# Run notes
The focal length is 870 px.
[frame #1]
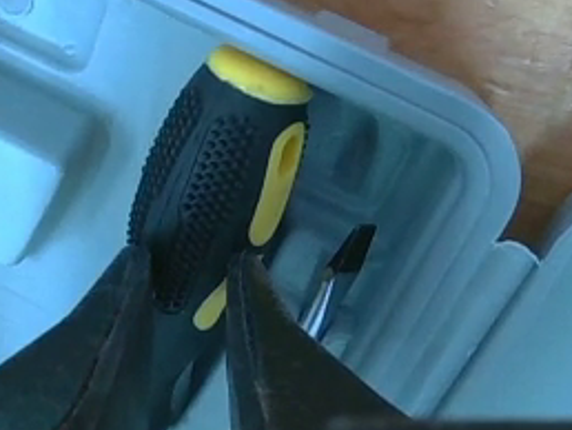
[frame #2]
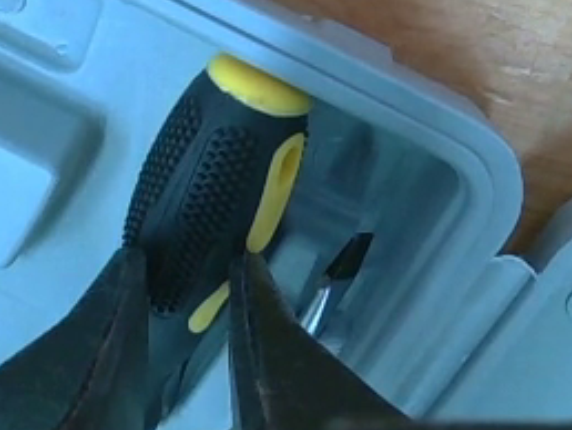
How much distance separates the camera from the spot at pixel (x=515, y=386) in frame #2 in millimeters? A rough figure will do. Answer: 172 mm
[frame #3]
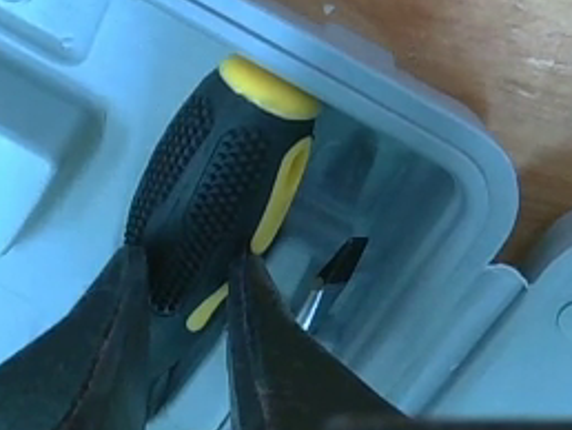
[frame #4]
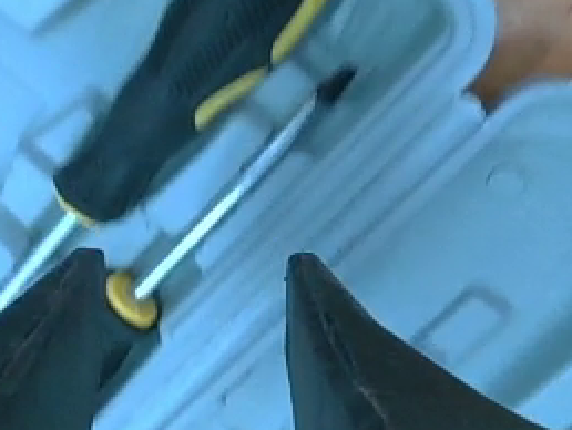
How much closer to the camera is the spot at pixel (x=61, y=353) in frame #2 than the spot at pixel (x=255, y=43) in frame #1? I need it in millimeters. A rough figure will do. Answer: 34 mm
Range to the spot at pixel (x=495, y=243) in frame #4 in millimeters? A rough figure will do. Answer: 202 mm
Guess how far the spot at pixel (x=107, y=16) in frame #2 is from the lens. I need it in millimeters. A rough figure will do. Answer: 150 mm
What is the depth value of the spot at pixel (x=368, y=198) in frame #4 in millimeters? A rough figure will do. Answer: 183 mm
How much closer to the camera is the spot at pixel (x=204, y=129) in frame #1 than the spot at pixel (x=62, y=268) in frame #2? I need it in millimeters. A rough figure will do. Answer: 41 mm
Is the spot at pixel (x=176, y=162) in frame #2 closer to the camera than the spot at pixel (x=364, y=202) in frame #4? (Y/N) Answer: Y
